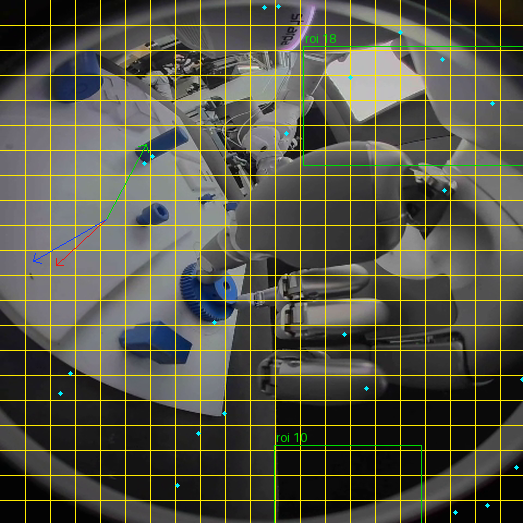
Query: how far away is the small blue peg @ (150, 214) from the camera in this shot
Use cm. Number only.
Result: 7.7
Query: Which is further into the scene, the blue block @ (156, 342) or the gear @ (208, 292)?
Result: gear
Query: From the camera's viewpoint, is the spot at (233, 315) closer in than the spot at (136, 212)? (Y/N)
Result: N
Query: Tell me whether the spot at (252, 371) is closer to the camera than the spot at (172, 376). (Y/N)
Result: N
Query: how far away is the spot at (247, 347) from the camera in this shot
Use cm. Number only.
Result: 17.9
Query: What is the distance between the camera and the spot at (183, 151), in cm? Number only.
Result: 19.0
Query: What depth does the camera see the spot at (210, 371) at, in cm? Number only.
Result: 10.1
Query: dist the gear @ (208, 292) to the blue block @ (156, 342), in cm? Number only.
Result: 7.5
